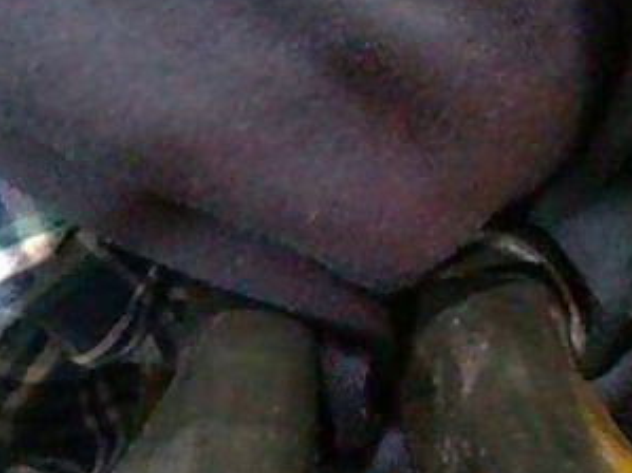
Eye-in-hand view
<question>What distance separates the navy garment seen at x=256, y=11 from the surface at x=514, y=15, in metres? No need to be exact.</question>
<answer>0.02 m</answer>
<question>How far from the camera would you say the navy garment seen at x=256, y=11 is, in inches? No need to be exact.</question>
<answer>3 in</answer>
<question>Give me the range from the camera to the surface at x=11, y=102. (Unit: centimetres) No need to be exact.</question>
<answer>7 cm</answer>
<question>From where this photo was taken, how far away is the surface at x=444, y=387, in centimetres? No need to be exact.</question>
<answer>7 cm</answer>
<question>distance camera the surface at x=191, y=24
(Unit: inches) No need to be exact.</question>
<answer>3 in</answer>
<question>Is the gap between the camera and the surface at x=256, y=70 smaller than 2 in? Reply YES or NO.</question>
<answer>NO</answer>
